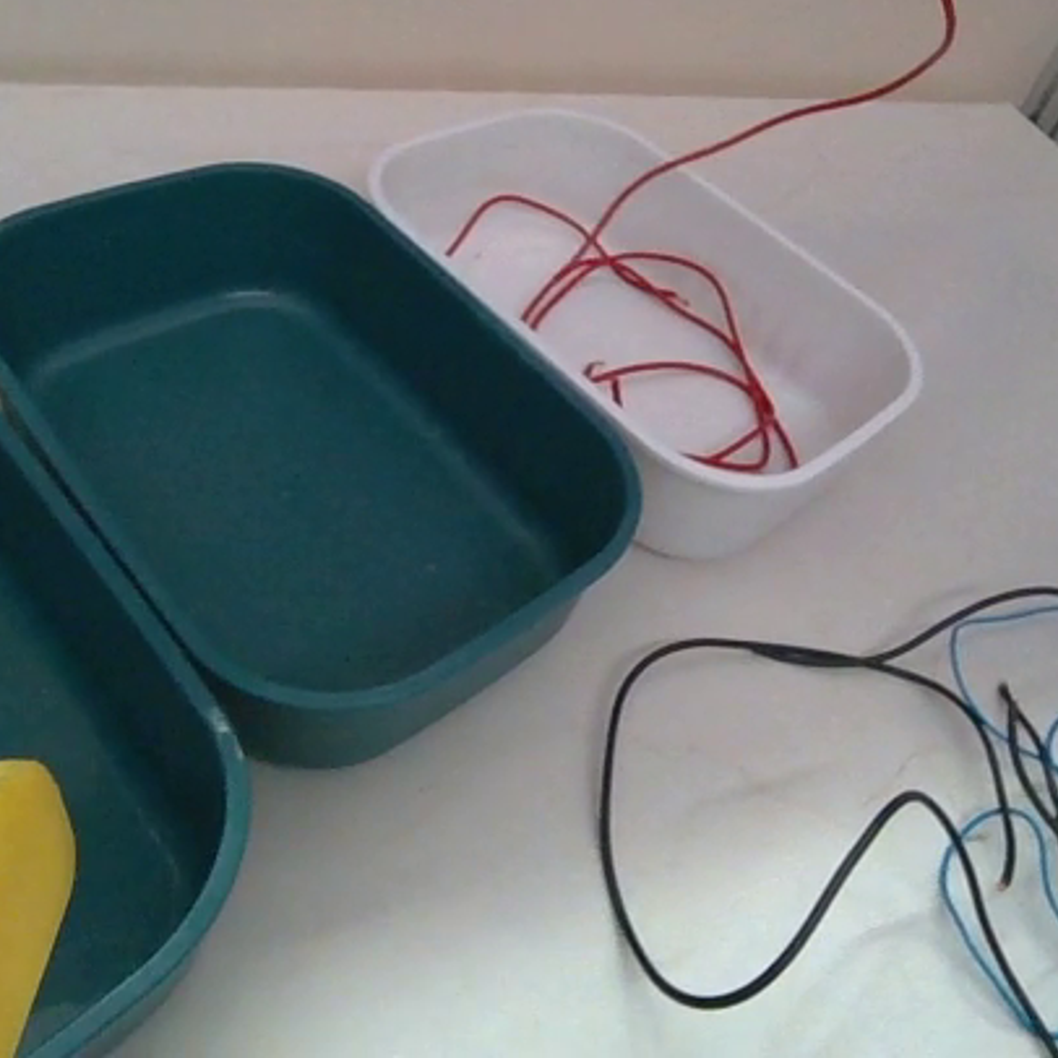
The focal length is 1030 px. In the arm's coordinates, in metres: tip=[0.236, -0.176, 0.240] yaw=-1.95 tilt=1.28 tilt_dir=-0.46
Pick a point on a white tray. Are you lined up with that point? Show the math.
White tray: at (785, 504)
Where the gripper would land, going straight down: below the image
Offset right in the image ≈ 0.131 m
Offset up in the image ≈ 0.225 m
Image right, in the arm's axes = (cos(yaw), sin(yaw)) = (cos(-1.95), sin(-1.95)) = (-0.370, -0.929)
Image up, in the arm's axes = (-sin(yaw), cos(yaw)) = (0.929, -0.370)
Move = offset right * image right + offset up * image up = 0.131 * (-0.370, -0.929) + 0.225 * (0.929, -0.370) = (0.161, -0.205) m
New position = tip + move = (0.236, -0.176) + (0.161, -0.205) = (0.397, -0.381) m
Length of the move = sqrt(0.161^2 + (-0.205)^2) = 0.261 m
Lined up (within 0.02 m)? 0.261 >= 0.02, so no
